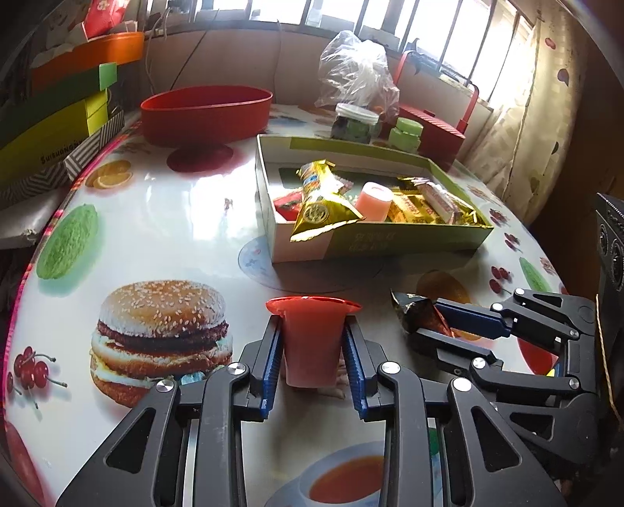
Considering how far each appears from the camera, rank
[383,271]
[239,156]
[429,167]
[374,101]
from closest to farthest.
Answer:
1. [383,271]
2. [239,156]
3. [429,167]
4. [374,101]

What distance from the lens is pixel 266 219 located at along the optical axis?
0.175 metres

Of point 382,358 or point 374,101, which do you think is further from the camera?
point 374,101

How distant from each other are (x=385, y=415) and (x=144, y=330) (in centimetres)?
13.3

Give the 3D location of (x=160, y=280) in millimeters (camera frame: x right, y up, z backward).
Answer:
(-99, -12, -137)

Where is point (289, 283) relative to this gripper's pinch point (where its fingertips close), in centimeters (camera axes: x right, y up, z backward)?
(-1.3, 2.1, -2.8)

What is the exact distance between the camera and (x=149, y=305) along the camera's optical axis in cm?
12.4

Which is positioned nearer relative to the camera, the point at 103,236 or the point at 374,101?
the point at 103,236

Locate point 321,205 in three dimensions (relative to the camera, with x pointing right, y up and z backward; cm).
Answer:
(0.6, 3.0, -12.5)

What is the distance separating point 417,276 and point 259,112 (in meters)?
0.293

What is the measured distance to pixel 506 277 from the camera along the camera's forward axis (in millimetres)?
222

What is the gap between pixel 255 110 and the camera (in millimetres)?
274

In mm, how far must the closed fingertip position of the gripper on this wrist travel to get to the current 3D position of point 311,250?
56

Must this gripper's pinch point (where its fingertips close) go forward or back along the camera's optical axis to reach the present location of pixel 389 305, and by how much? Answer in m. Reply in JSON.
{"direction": "forward", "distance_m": 0.033}

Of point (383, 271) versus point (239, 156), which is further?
point (239, 156)

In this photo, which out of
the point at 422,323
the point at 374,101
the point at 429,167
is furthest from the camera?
the point at 374,101

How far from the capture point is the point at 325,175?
0.157 metres

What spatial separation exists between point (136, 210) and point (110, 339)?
0.122 metres

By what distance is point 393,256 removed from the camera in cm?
19.7

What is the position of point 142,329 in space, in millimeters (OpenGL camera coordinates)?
(-100, -40, -114)

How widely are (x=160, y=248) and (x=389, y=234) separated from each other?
6.77 inches

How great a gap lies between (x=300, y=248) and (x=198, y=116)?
0.735 feet

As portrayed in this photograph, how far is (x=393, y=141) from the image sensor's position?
393 mm

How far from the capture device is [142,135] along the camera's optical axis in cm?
27.7

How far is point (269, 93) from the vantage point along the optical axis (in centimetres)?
32.6

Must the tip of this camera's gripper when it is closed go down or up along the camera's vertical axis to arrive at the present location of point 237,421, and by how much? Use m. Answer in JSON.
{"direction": "down", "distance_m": 0.017}

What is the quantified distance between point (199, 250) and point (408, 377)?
15.3 cm
